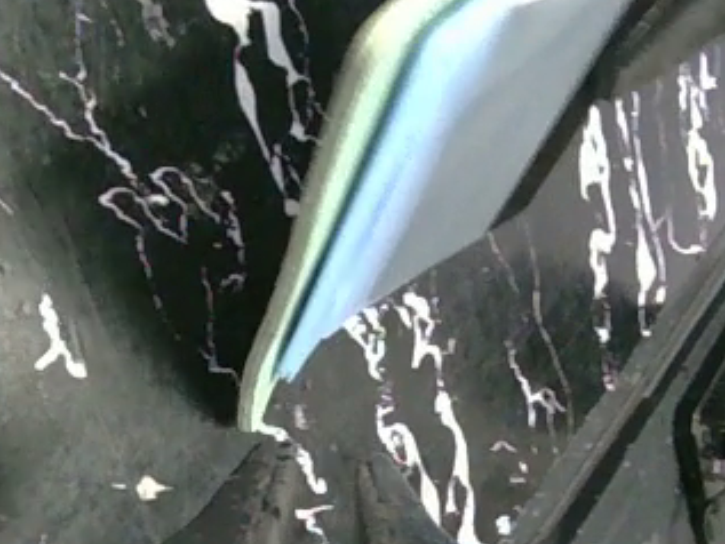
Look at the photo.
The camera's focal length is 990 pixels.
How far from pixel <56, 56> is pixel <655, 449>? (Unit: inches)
12.0
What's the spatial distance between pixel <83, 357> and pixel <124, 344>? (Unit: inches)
0.4
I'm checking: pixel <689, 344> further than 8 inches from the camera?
Yes.
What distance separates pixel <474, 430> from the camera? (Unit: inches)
11.1
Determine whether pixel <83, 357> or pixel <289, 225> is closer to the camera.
pixel <83, 357>
